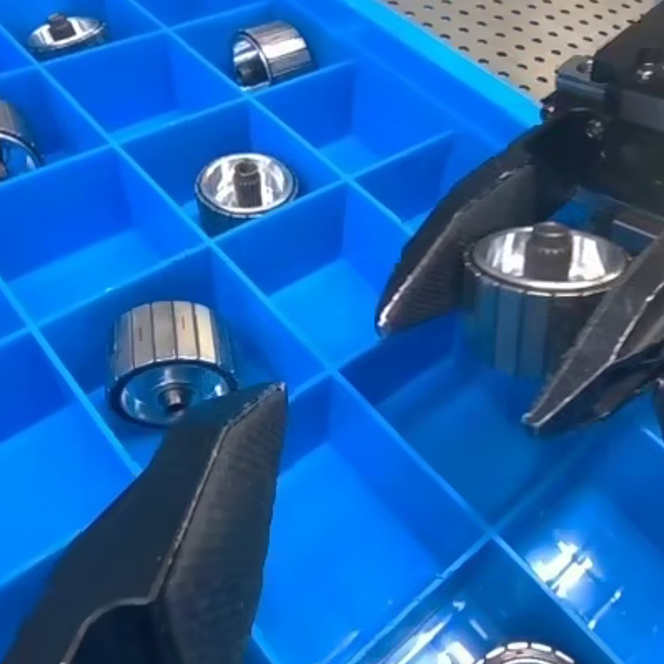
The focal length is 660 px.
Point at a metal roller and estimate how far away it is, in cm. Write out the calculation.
Position in the image: (170, 358)
Endpoints: (110, 364), (232, 364)
Size in the image = 232 - 110 = 122 px
Physical size ~ 3.1 cm
Distance = focal length * physical size / size in the image = 660 * 3.1 / 122 = 16.8 cm
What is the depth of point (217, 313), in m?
0.188
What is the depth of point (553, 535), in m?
0.184
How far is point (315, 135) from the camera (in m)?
0.266
